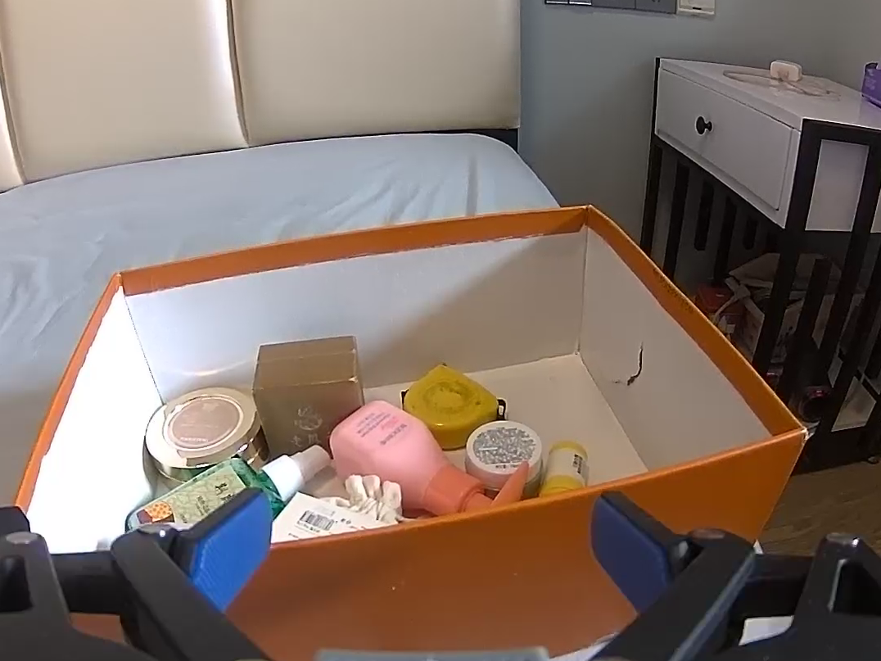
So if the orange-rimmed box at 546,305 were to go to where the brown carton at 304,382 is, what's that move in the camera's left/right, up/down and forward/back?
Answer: Left 142 millimetres, then down 47 millimetres, then back 70 millimetres
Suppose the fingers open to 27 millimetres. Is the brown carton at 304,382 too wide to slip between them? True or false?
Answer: True
